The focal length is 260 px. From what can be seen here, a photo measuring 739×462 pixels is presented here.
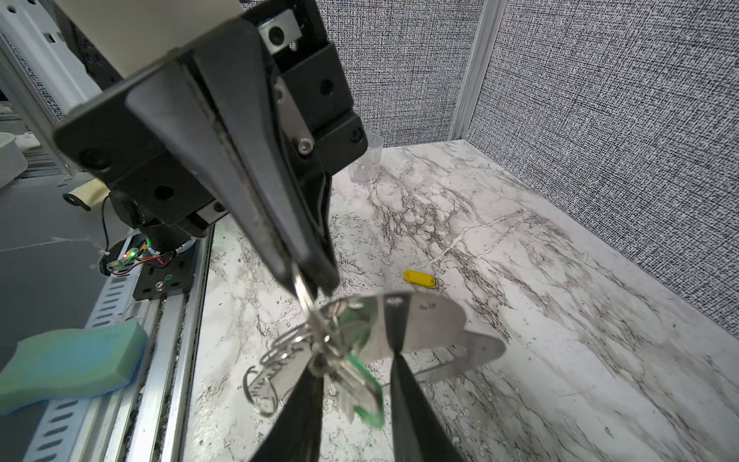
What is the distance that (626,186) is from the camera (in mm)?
486

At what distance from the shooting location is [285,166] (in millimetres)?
66

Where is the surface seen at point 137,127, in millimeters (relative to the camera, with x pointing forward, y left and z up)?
(88, 75, 30)

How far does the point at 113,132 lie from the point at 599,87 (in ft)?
2.383

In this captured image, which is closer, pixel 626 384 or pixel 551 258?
pixel 626 384

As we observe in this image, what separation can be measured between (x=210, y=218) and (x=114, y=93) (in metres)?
0.063

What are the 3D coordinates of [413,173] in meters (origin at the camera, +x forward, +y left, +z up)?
(0.648, -0.139, 0.113)

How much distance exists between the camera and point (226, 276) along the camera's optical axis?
1.306 feet

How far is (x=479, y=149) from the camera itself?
2.642 feet

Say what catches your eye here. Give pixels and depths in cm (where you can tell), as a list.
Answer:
- green key (362, 386)
- yellow key (420, 278): 40.4 cm
- keyring (328, 348)

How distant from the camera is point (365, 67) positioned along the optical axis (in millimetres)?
680

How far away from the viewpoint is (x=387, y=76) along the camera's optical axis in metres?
0.709

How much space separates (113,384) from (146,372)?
0.031m

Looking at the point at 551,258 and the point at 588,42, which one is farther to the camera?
the point at 588,42

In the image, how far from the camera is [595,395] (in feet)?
0.980

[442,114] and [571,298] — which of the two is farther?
[442,114]

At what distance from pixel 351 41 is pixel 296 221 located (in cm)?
71.0

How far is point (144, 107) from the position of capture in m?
0.078
